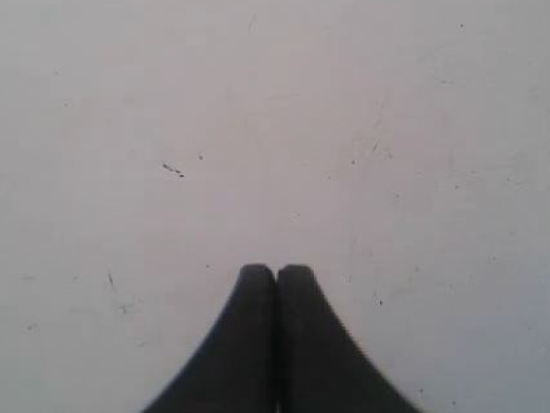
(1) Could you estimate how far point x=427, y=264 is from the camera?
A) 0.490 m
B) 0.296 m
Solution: B)
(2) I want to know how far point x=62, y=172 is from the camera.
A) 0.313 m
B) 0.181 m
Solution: A)
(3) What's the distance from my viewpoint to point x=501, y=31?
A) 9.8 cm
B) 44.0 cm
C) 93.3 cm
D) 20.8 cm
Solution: B)
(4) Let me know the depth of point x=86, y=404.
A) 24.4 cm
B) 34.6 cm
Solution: A)
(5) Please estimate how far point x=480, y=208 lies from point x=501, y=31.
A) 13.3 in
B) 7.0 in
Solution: B)
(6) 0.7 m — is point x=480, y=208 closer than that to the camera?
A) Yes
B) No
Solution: A)
